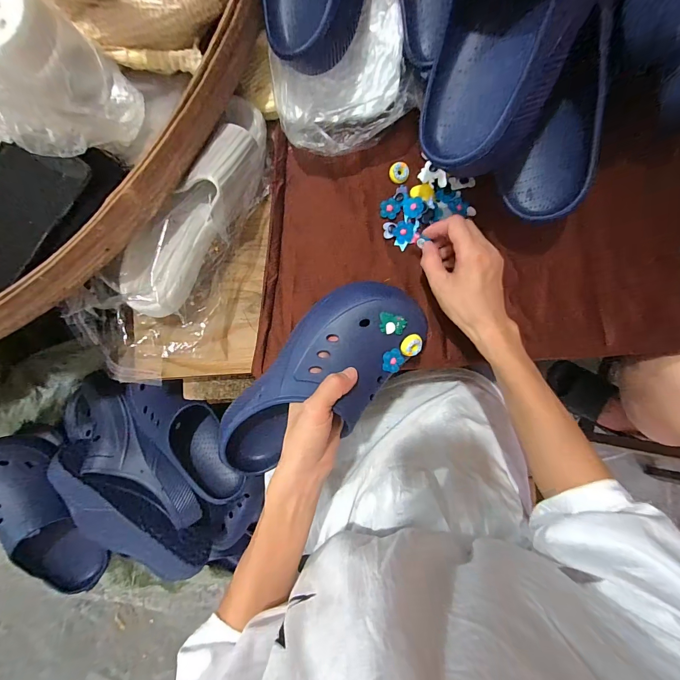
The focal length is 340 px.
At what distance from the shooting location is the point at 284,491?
303 mm

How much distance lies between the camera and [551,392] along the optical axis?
1.112 feet

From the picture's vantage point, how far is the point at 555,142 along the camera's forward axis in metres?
0.350

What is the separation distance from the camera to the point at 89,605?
1.129m

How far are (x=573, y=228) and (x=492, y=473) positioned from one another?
0.330m

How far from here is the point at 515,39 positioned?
0.935 feet

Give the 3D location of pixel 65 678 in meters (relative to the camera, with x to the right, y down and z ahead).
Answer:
(-0.908, 1.122, 1.130)

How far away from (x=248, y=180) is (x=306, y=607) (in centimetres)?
41.6

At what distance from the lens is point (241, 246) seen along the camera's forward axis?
42.6cm

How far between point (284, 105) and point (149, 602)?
1.444 metres

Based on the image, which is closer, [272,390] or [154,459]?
[272,390]

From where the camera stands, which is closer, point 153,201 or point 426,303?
point 153,201

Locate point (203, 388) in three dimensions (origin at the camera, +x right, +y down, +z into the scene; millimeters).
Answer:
(-181, 64, 452)

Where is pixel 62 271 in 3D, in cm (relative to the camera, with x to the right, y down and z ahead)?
(-26.0, -6.4, 32.0)

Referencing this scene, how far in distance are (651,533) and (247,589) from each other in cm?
34.9

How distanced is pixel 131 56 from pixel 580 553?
63.4 centimetres

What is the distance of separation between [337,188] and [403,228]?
10.0cm

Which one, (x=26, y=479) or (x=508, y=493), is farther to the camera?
(x=26, y=479)

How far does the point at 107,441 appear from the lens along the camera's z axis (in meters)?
0.554

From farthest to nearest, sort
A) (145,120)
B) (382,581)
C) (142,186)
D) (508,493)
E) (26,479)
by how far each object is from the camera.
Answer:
(26,479) > (508,493) > (145,120) > (142,186) > (382,581)

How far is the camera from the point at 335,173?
1.432ft

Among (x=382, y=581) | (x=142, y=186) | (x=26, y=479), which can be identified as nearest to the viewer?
(x=382, y=581)

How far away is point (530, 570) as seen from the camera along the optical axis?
291 millimetres
